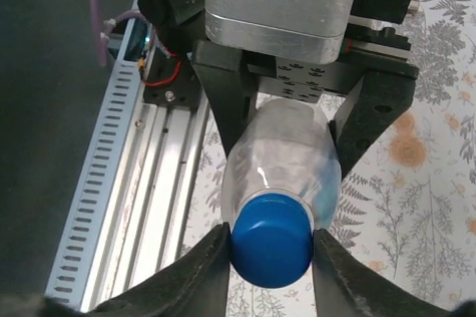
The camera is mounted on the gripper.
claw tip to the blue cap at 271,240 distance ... 1.2 centimeters.
